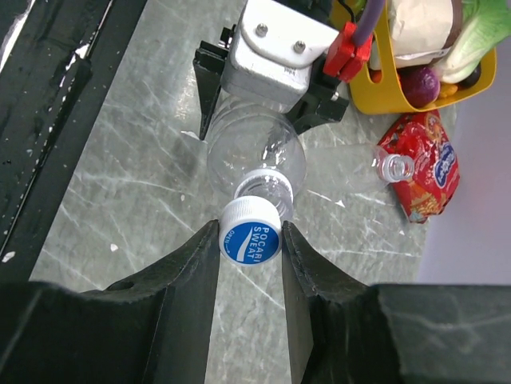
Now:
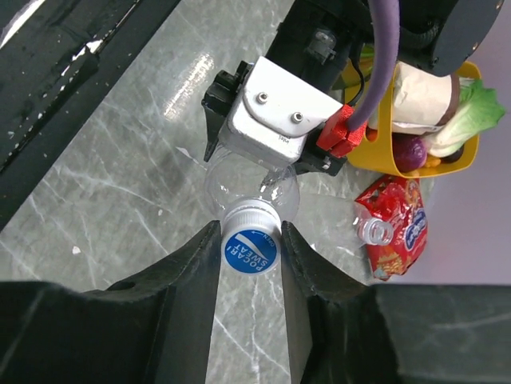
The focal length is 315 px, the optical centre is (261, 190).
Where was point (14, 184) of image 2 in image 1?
[44, 197]
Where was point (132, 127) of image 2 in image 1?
[137, 121]
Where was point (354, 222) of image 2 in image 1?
[373, 164]
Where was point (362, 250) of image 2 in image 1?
[392, 196]
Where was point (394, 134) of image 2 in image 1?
[399, 69]
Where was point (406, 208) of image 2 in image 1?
[430, 145]
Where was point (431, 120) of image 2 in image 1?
[436, 44]
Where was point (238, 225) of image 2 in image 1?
moved
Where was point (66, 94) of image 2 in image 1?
[69, 103]
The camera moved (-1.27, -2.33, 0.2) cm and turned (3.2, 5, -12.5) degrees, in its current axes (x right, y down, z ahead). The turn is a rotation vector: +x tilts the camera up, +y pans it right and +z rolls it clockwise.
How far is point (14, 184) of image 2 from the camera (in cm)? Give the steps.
Match in image 1: (44, 197)
Lens distortion: small
Without the rotation = (44, 197) rotated by (-3.2, -5, 12.5) degrees = (3, 162)
Shift in y = 162 - 184 = -22 px
Pixels from centre = 162 - 190 = -28 px
Depth = (focal length * move down - pixels from centre * move ahead) / shift = (315 * (-2.33) - (-28) * 0.2) / (-22) = (-733.95 - (-5.6)) / (-22) = -728.35 / (-22) = 33.1 cm
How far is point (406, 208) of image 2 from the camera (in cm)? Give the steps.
Match in image 1: (430, 145)
Lens distortion: small
Without the rotation = (430, 145) rotated by (-3.2, -5, 12.5) degrees = (399, 197)
Shift in y = 197 - 208 = -11 px
Pixels from centre = 197 - 190 = 7 px
Depth = (focal length * move down - pixels from centre * move ahead) / shift = (315 * (-2.33) - 7 * 0.2) / (-11) = (-733.95 - 1.4) / (-11) = -735.35 / (-11) = 66.9 cm
